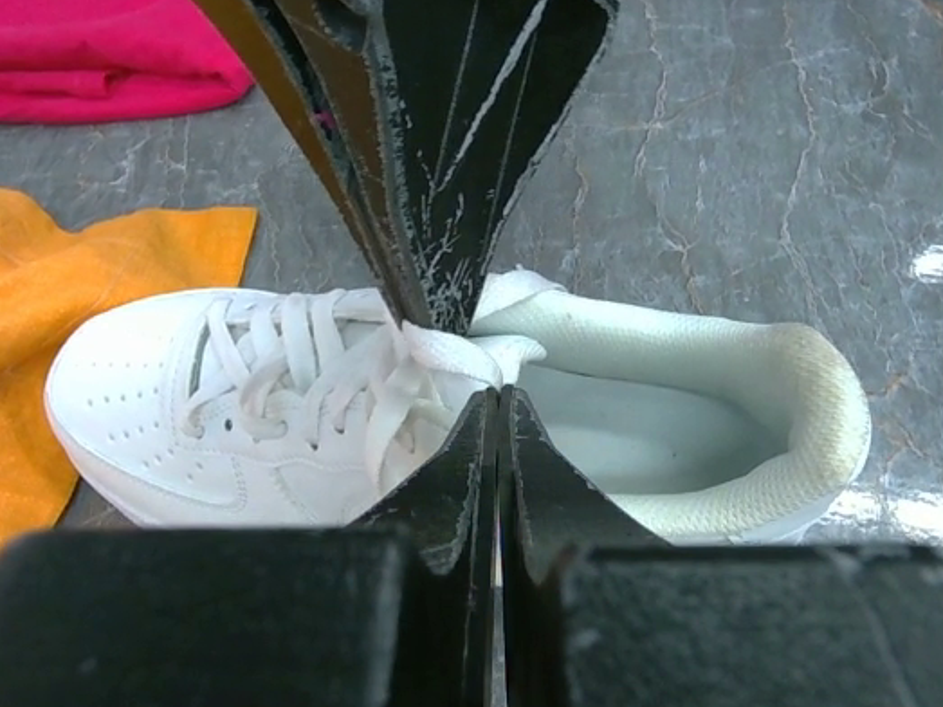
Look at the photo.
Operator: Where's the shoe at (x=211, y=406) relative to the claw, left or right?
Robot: left
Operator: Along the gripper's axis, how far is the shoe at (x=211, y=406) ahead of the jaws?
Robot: 0.041 m
